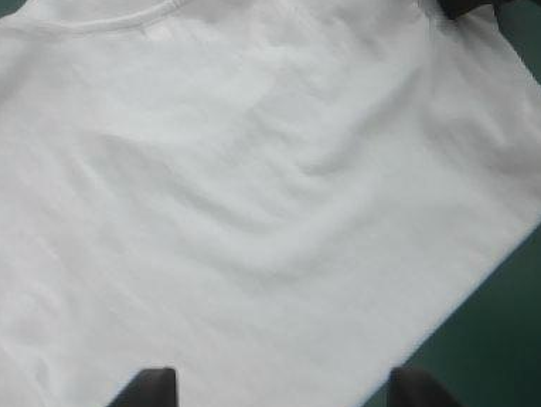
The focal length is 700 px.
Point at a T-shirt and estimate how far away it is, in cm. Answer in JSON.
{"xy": [232, 165], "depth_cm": 43.3}
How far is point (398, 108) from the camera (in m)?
0.481
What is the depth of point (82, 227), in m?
0.396
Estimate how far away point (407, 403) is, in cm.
10.3
